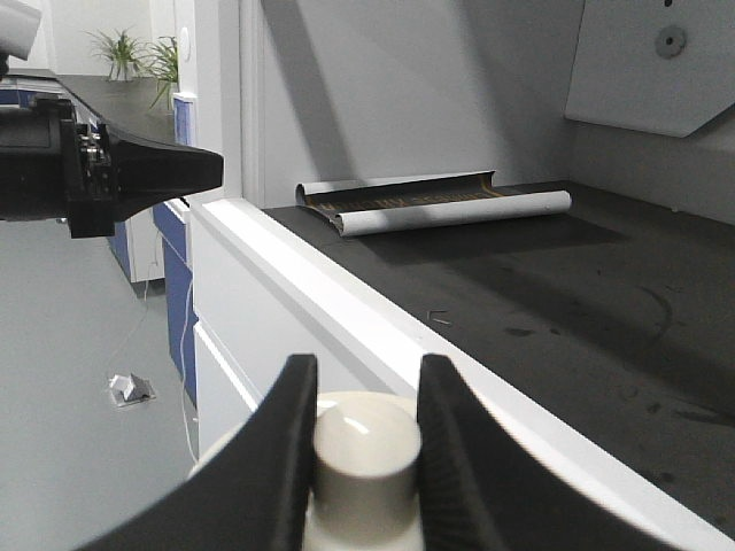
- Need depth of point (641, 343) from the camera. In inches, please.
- approx. 21.1 inches
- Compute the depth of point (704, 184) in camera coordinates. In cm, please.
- approx. 98.7 centimetres
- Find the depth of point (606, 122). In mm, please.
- approx. 1102 millimetres
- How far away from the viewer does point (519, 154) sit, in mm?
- approx. 1143 millimetres
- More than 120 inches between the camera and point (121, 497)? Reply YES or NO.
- NO
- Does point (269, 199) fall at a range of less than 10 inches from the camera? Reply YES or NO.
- NO
